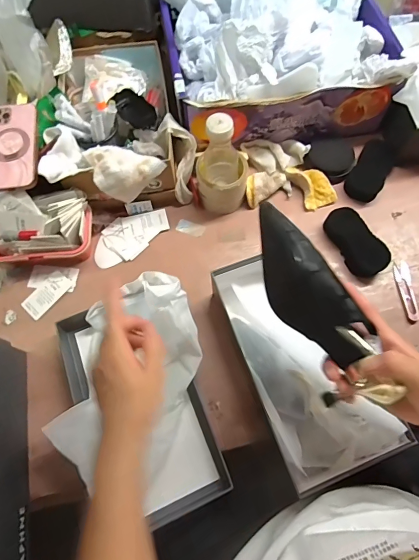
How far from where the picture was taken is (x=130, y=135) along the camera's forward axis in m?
0.66

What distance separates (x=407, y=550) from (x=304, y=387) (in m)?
0.19

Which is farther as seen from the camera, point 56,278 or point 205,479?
point 56,278

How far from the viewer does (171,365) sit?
1.744 feet

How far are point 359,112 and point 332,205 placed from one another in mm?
178

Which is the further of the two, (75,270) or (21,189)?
(75,270)

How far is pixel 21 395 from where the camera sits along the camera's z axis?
56.6cm

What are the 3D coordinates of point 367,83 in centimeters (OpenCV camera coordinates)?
(26.7, -33.3, 58.9)

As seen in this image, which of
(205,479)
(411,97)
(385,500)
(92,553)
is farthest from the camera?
(411,97)

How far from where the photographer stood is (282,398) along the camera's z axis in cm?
48.3

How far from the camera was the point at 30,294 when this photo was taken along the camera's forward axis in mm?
620

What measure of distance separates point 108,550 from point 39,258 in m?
0.42

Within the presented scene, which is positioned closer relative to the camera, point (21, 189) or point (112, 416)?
point (112, 416)

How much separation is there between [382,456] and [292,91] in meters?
0.55

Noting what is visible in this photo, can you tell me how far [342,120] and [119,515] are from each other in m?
0.68

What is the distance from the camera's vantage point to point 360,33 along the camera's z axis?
590 millimetres

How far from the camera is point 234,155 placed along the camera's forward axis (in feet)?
1.87

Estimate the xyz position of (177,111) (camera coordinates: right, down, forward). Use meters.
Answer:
(-0.053, -0.282, 0.597)

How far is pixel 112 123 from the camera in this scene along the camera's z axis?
0.61 metres

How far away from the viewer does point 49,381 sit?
0.58 metres

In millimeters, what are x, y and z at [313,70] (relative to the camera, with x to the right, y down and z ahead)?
(161, -324, 538)

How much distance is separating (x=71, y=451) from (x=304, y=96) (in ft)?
2.03

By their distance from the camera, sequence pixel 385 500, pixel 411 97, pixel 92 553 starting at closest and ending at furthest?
pixel 92 553
pixel 385 500
pixel 411 97
